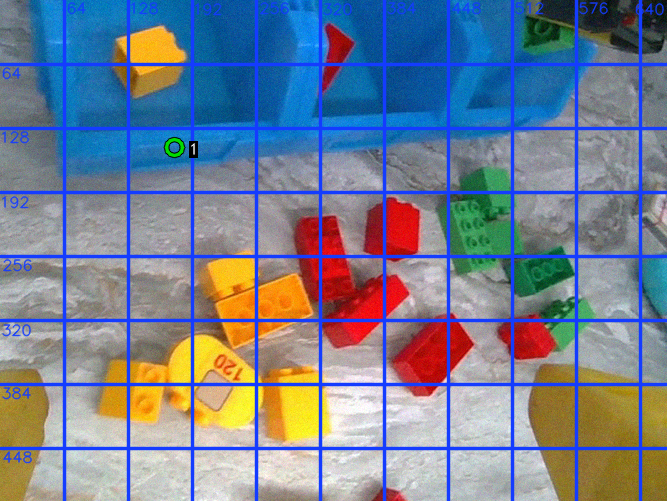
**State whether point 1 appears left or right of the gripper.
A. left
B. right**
A

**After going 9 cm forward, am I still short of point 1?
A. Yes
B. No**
A

